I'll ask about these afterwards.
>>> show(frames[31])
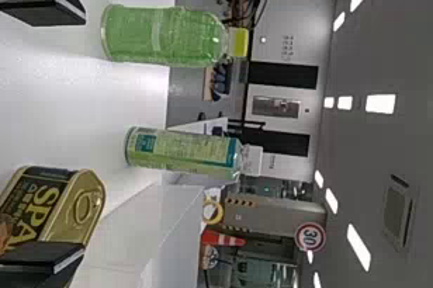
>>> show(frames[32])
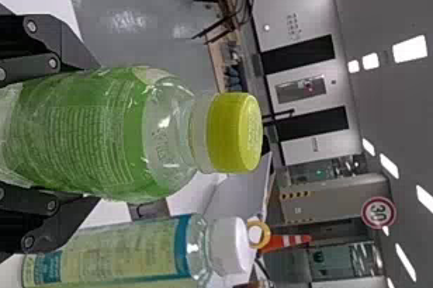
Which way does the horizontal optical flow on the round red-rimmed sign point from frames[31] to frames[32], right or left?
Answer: right
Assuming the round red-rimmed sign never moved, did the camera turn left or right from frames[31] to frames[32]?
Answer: left
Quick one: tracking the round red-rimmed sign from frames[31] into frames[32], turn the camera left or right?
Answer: right
